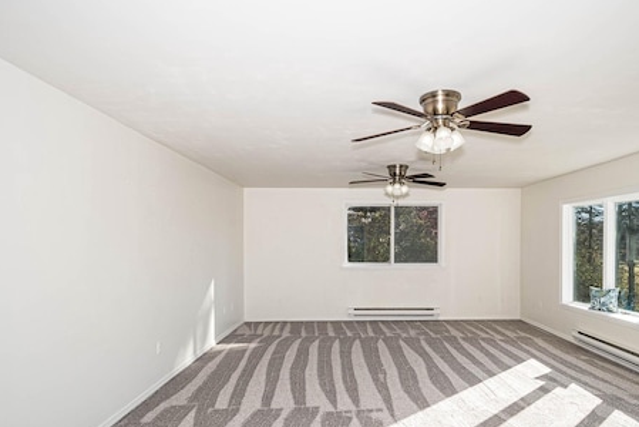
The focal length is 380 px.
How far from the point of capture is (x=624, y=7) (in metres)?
1.56

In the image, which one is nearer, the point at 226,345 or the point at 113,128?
the point at 113,128

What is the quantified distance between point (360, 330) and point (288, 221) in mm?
2443

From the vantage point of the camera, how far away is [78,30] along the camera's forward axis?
1943 mm

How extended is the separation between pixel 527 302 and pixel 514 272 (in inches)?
23.8

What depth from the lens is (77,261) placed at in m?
2.84

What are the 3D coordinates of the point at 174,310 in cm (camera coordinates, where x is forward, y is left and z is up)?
(434, 160, -110)

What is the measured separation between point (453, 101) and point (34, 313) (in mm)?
2862

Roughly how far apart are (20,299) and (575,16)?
10.6 feet

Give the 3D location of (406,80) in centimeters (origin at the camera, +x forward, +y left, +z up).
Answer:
(234, -54, 80)

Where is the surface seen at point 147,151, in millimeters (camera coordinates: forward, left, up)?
(3857, 1632, 579)

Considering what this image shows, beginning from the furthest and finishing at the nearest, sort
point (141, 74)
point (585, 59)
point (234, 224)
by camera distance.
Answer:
point (234, 224), point (141, 74), point (585, 59)

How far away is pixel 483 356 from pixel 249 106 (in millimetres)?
4115

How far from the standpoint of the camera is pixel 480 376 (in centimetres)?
396

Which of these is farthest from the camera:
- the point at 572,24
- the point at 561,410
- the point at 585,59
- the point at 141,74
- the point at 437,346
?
the point at 437,346

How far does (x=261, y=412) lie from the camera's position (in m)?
3.24

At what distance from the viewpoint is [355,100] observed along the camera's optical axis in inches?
106

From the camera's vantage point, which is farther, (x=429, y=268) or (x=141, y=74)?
(x=429, y=268)

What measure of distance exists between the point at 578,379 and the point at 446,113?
3418mm

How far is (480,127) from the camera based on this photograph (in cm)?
240

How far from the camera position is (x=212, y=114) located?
310 cm

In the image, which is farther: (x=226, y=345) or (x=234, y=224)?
(x=234, y=224)

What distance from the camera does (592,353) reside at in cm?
460
